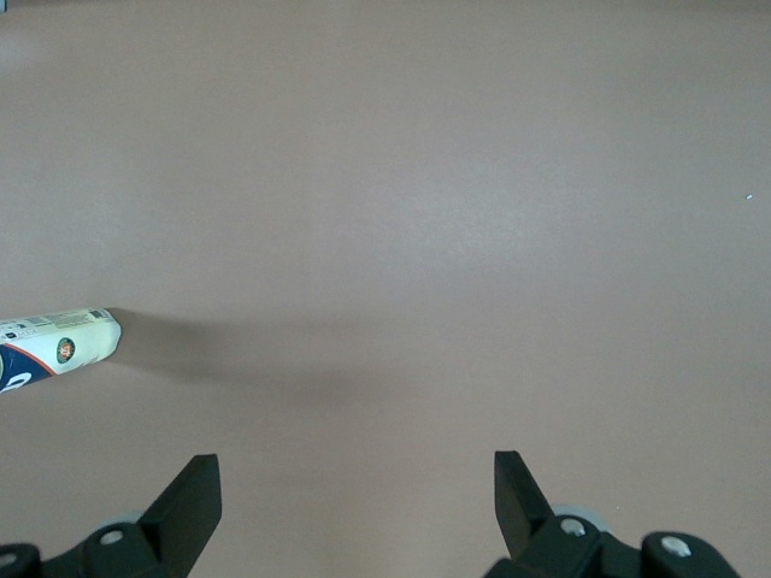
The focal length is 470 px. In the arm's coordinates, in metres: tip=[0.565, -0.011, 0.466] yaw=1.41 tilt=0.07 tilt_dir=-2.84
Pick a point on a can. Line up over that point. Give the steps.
Can: at (43, 346)
Spot straight below the gripper: (388, 317)
Offset right in the picture ≈ -0.340 m
Offset up in the picture ≈ -0.005 m
Picture right, in the arm's axes = (cos(yaw), sin(yaw)) = (cos(1.41), sin(1.41)) = (0.160, 0.987)
Picture up, in the arm's axes = (-sin(yaw), cos(yaw)) = (-0.987, 0.160)
Move = offset right × picture right + offset up × picture up = -0.340 × (0.160, 0.987) + (-0.005) × (-0.987, 0.160) = (-0.049, -0.336) m
Target = tip + move = (0.565, -0.011) + (-0.049, -0.336) = (0.516, -0.347) m
Length of the move = √((-0.049)² + (-0.336)²) = 0.340 m
Already lined up (within 0.02 m)? 0.340 ≥ 0.02, so no
